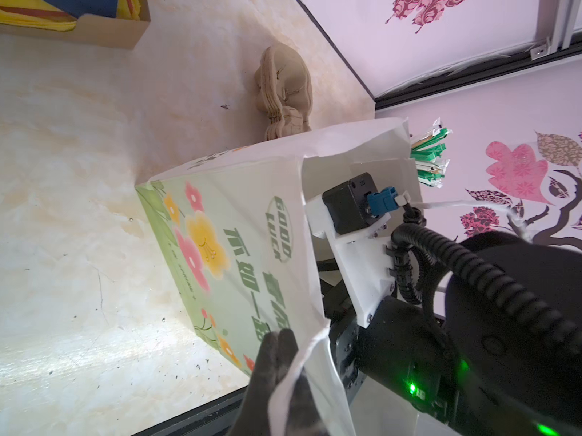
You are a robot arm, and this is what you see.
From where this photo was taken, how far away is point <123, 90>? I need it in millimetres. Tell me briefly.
The depth of point <123, 90> is 262 millimetres.
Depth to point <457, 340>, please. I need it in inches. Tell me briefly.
Relative to the camera, point <457, 340> sits at a depth of 3.7 inches.
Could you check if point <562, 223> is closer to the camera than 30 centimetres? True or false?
False
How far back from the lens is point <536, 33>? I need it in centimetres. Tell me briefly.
The camera sees point <536, 33> at a depth of 60.8 centimetres.
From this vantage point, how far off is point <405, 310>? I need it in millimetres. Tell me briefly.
The distance between the lens and point <405, 310> is 175 millimetres.
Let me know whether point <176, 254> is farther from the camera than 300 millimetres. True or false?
False
